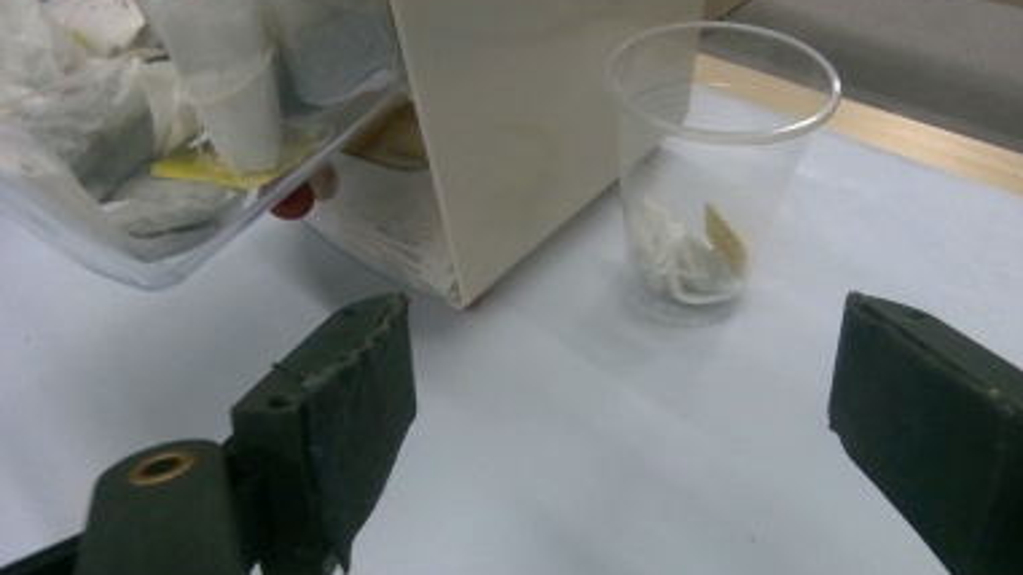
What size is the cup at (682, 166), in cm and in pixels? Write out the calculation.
Physical span: about 9.9 cm
Edge pixels: (629, 276), (751, 28)
Apparent span = sqrt((751 - 629)^2 + (276 - 28)^2) = 276 px
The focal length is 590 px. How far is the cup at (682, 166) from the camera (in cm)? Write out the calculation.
Depth = focal length * physical span / apparent span = 590 * 9.9 / 276 = 21.2 cm
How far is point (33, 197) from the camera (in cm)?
11.1
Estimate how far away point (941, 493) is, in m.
0.073
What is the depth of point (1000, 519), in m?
0.066
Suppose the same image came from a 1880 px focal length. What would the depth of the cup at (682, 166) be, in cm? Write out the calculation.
Depth = focal length * physical span / apparent span = 1880 * 9.9 / 276 = 67.4 cm
